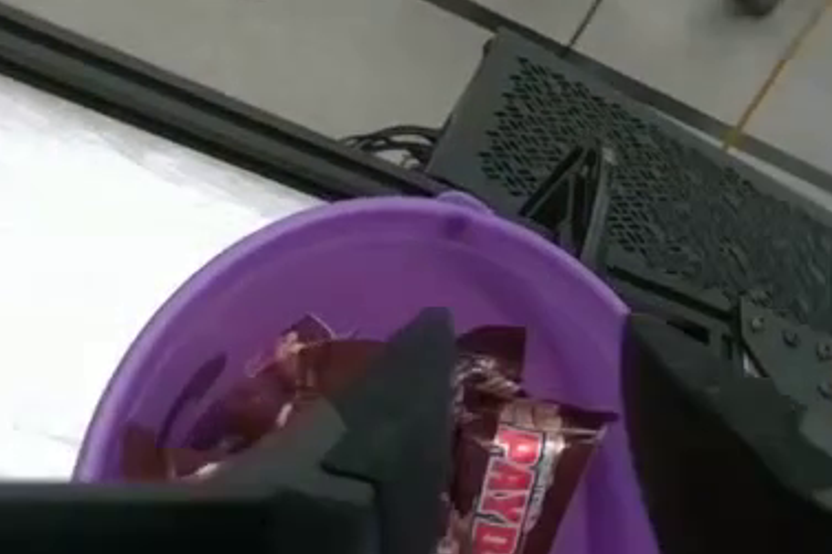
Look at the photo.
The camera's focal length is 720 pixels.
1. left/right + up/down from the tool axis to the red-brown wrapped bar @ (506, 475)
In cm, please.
left: 0.2 centimeters, down: 6.9 centimeters
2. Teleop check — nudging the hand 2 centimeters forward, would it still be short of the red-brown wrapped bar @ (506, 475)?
yes
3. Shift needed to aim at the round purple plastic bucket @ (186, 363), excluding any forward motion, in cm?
left: 7.6 centimeters, down: 3.4 centimeters
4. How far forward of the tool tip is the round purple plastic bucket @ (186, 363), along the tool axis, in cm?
4.6 centimeters
